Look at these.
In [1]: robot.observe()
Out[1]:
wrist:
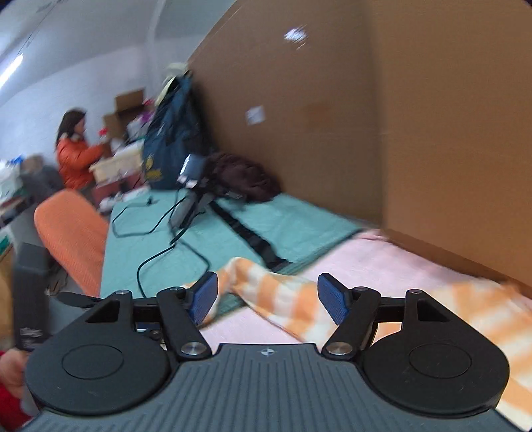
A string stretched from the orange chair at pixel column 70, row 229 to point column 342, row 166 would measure 78.2 centimetres.
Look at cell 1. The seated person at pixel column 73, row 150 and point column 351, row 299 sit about 161.2 centimetres from each other.
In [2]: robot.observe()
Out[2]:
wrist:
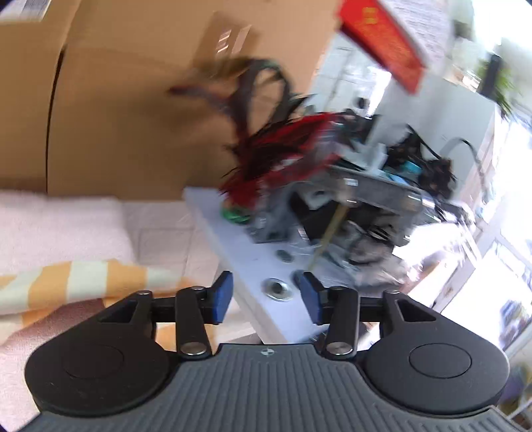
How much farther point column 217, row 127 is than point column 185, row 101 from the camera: 4.5 centimetres.
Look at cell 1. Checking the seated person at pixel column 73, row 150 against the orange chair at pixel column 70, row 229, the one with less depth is the orange chair.
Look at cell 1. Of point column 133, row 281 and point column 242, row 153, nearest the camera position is point column 133, row 281.
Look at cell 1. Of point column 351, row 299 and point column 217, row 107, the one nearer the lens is point column 351, row 299.
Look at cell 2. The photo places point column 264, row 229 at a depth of 27.3 centimetres.
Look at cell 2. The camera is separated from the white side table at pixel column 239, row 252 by 24.6 centimetres.
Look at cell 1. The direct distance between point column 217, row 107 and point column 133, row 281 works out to 61.0 centimetres.
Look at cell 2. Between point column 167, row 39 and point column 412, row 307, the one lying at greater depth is point column 167, row 39.
